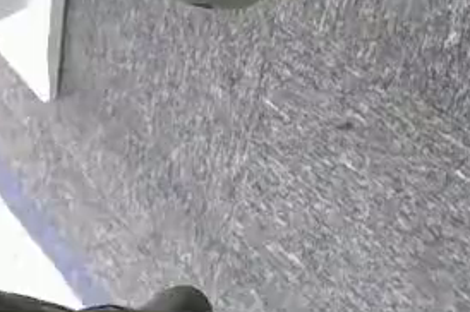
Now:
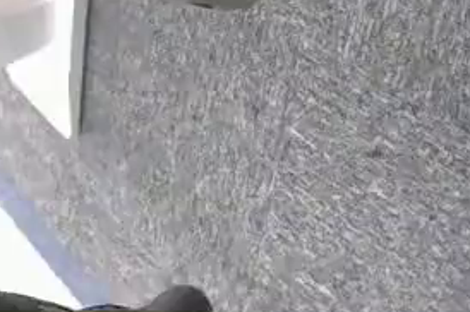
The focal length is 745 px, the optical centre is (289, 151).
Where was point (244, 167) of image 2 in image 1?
[219, 135]
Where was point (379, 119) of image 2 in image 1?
[351, 92]
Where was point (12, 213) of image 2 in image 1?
out of view
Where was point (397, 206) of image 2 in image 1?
[365, 178]
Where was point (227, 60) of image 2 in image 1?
[205, 30]
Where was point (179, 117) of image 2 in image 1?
[156, 84]
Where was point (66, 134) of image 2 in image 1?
[43, 97]
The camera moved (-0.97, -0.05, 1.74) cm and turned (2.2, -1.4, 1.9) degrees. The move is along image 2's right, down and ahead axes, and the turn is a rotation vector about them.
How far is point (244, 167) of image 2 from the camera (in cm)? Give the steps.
Same point in image 1: (219, 135)
Lens distortion: small
With the camera's turn undone = (219, 135) rotated by (-2.2, 1.4, -1.9) degrees = (237, 166)
Shift in x = 237 - 244 = -7 px, too small to triangulate
Depth ≈ 98.0 cm
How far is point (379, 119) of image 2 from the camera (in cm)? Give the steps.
Same point in image 1: (351, 92)
Lens distortion: small
With the camera's turn undone = (351, 92) rotated by (-2.2, 1.4, -1.9) degrees = (368, 118)
Shift in x = 368 - 379 = -11 px
Pixels from centre = 368 - 289 = 79 px
Depth = (focal length * move right - pixels from centre * move ahead) / shift = (745 * (-0.97) - 79 * 1.74) / (-11) = (-722.65 - 137.46) / (-11) = -860.11 / (-11) = 78.2 cm
